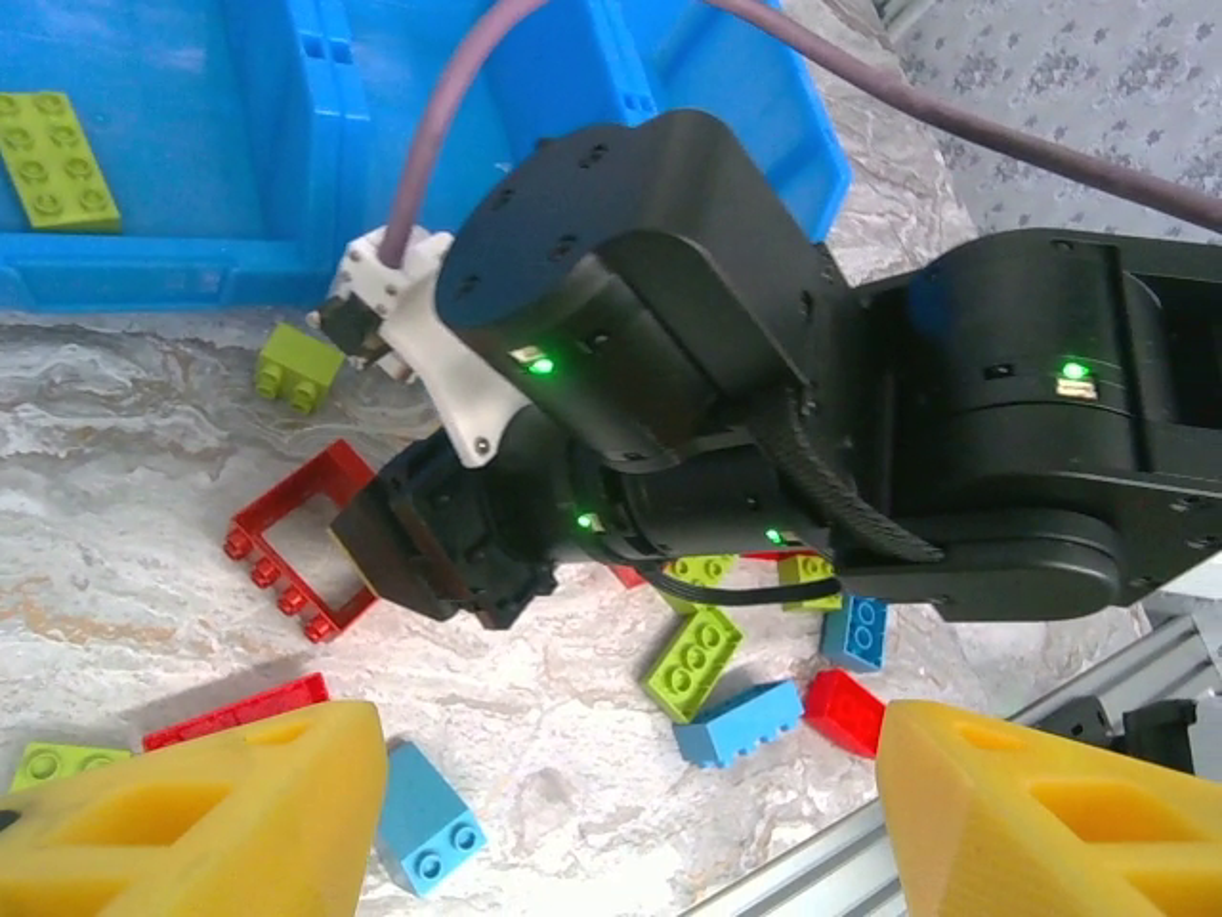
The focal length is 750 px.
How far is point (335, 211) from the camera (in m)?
0.310
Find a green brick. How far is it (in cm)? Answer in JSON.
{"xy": [680, 682], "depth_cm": 39.8}
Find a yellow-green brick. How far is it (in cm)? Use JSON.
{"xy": [48, 763], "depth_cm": 25.3}
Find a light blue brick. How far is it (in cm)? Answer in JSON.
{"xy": [766, 711], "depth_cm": 39.2}
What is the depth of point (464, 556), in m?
0.242
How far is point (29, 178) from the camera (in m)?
0.307
